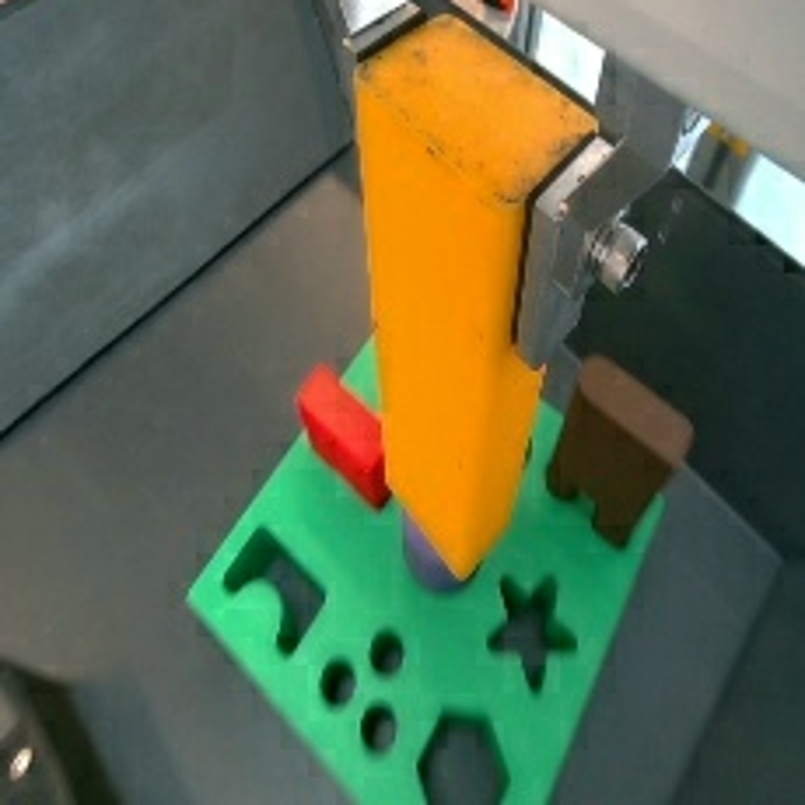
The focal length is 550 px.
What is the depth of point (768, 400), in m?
0.383
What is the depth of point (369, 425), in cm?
34.1
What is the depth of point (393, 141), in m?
0.135
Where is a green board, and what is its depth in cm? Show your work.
Location: (334, 673)
Opposite edges: (244, 522), (599, 661)
Span in pixels = sqrt((599 - 244)^2 + (661 - 522)^2) = 381 px
Physical span ≈ 23.9 cm
Distance from the camera = focal length * physical span / span in pixels = 550 * 23.9 / 381 = 34.5 cm
